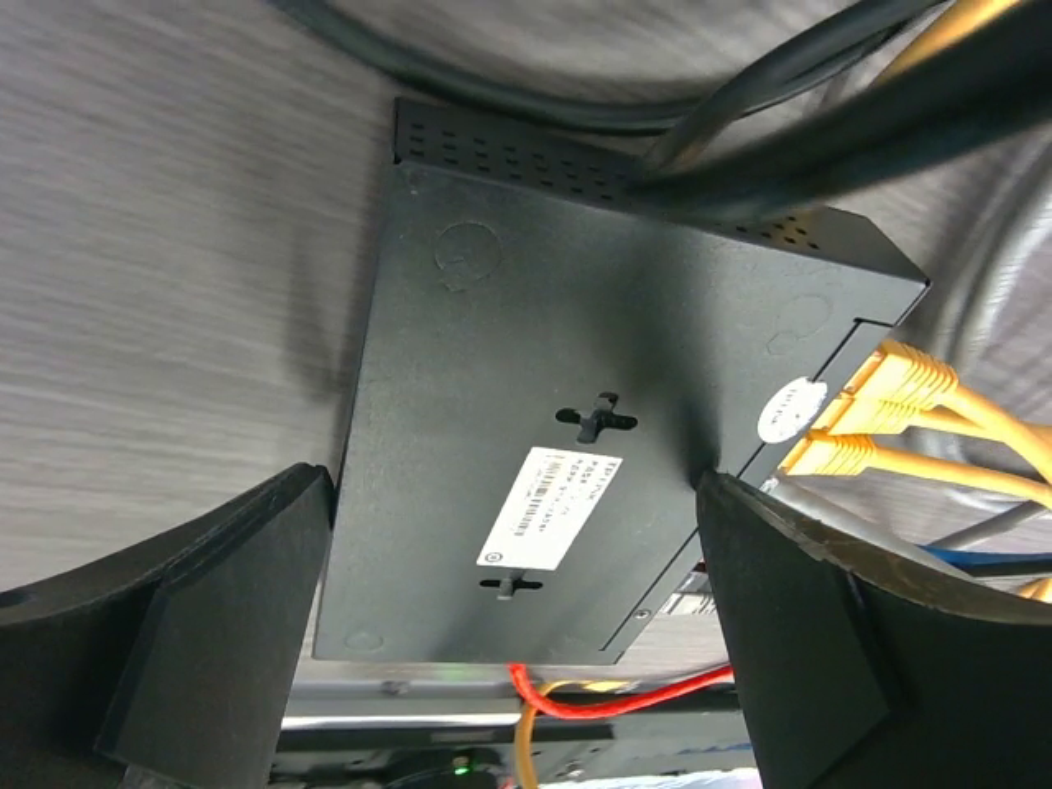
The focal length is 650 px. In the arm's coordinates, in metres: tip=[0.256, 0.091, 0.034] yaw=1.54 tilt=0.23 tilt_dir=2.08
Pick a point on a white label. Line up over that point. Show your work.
White label: at (561, 484)
Spot straight below the gripper: (512, 477)
Gap right in the picture ≈ 0.010 m
Gap up in the picture ≈ 0.005 m
Picture right, in the arm's axes = (cos(yaw), sin(yaw)) = (cos(1.54), sin(1.54)) = (0.031, 1.000)
Picture up, in the arm's axes = (-sin(yaw), cos(yaw)) = (-1.000, 0.031)
Move = gap right · picture right + gap up · picture up = 0.010 · (0.031, 1.000) + 0.005 · (-1.000, 0.031) = (-0.005, 0.010) m
New position = tip + move = (0.256, 0.091) + (-0.005, 0.010) = (0.251, 0.101) m
Length of the move = √((-0.005)² + 0.010²) = 0.011 m
Lined up before moving (within 0.02 m)? 0.011 < 0.02, so yes
